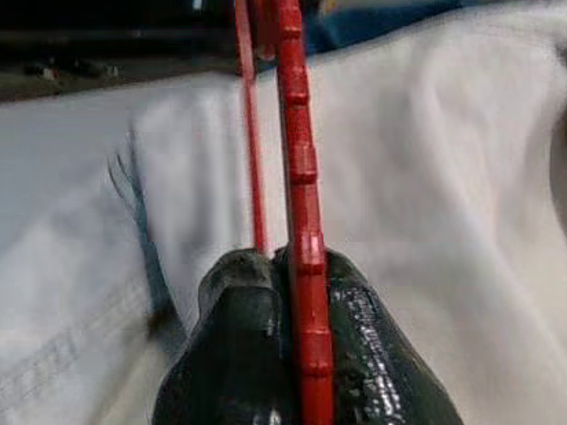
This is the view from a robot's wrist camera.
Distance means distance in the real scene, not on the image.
Between the spot at pixel <313, 179> and the spot at pixel <165, 326>, what's the distance? Answer in a sentence.
=> The straight-line distance between the spot at pixel <313, 179> and the spot at pixel <165, 326> is 0.117 m.
Tell me the distance from the viewpoint to the spot at pixel <15, 249>. Answer in a sentence.
=> From where the picture was taken, the spot at pixel <15, 249> is about 0.180 m away.
Say how far the spot at pixel <190, 187> is from the spot at pixel <284, 336>. Answer in a sentence.
=> distance from the spot at pixel <190, 187> to the spot at pixel <284, 336> is roughly 0.121 m
What's the spatial distance between the spot at pixel <373, 406> and the spot at pixel <308, 399>? Answer in a sentence.
=> The spot at pixel <373, 406> and the spot at pixel <308, 399> are 0.007 m apart.
Which is the more distant of the spot at pixel <284, 336> and the spot at pixel <165, 326>? Answer in a sentence.
=> Depth comparison of the spot at pixel <284, 336> and the spot at pixel <165, 326>: the farther is the spot at pixel <165, 326>.
The spot at pixel <313, 179> — depth? Answer in a sentence.
=> Along the camera's viewing axis, the spot at pixel <313, 179> is 0.070 m out.
Please tell me the depth of the spot at pixel <308, 399> as seen from the camera. Answer in a sentence.
=> The spot at pixel <308, 399> has a depth from the camera of 0.060 m.
